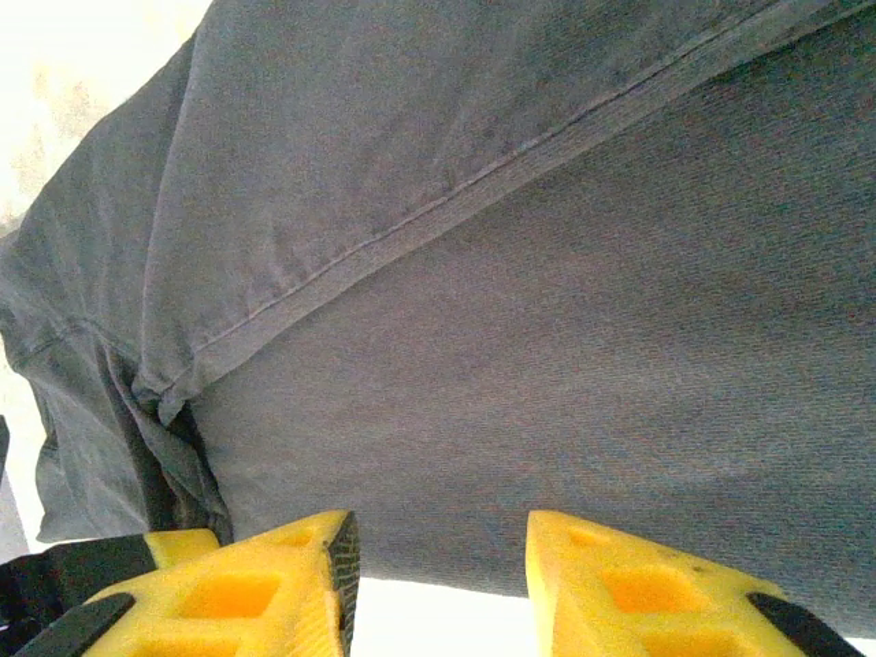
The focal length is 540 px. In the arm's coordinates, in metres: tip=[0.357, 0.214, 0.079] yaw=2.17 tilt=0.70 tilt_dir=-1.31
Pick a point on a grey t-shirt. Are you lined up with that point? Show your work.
Grey t-shirt: at (548, 315)
Where the gripper would land if lowered straight down: (595, 420)
Error right in the picture ~ -0.015 m
Error up in the picture ~ 0.027 m
Picture right, in the arm's axes = (cos(yaw), sin(yaw)) = (cos(2.17), sin(2.17)) = (-0.564, 0.826)
Picture up, in the arm's axes = (-sin(yaw), cos(yaw)) = (-0.826, -0.564)
Move = error right * picture right + error up * picture up = -0.015 * (-0.564, 0.826) + 0.027 * (-0.826, -0.564) = (-0.014, -0.028) m
Goal = tip + move = (0.357, 0.214) + (-0.014, -0.028) = (0.343, 0.186) m
Distance to move = sqrt((-0.014)**2 + (-0.028)**2) = 0.031 m
Lined up (within 0.02 m)? 0.031 >= 0.02, so no
